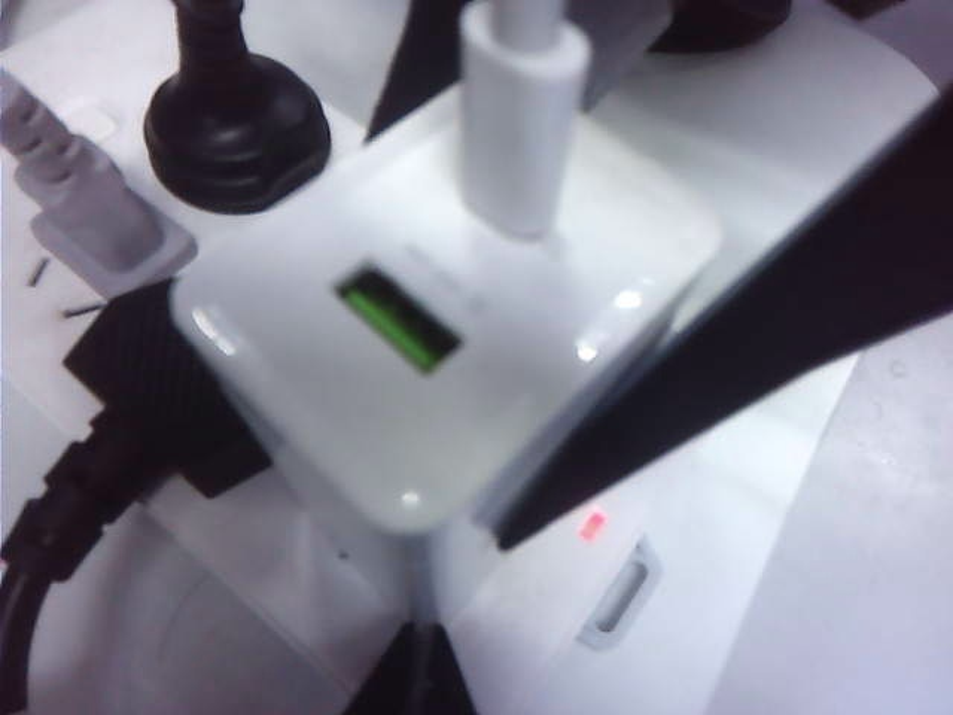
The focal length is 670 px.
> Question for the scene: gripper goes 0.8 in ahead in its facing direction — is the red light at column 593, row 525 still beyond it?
Yes.
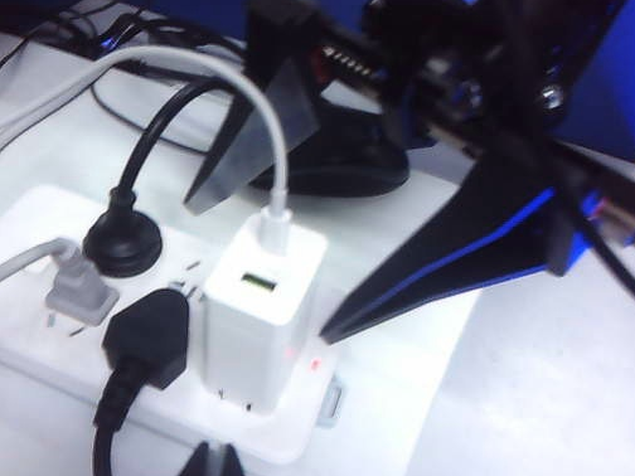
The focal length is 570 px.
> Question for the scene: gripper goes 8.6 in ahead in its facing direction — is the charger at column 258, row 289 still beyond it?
No.
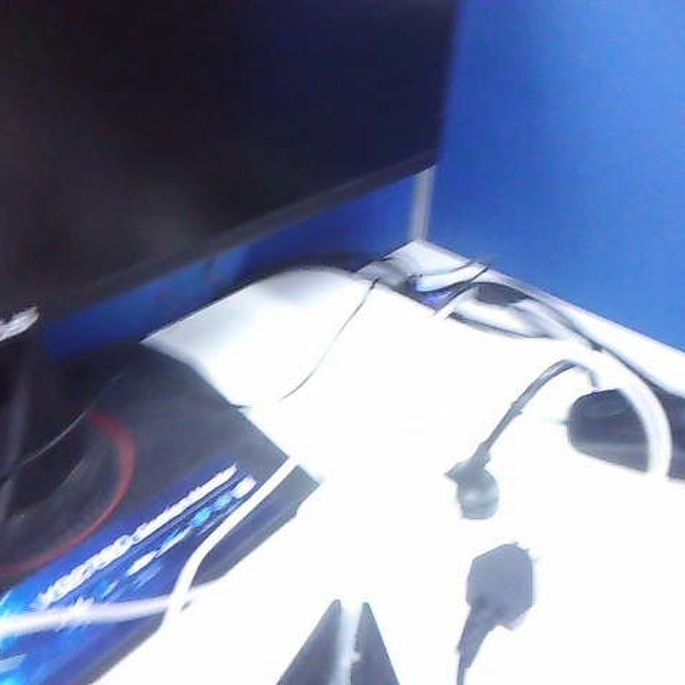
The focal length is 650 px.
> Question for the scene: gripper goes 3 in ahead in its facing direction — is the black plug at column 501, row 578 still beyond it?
Yes.
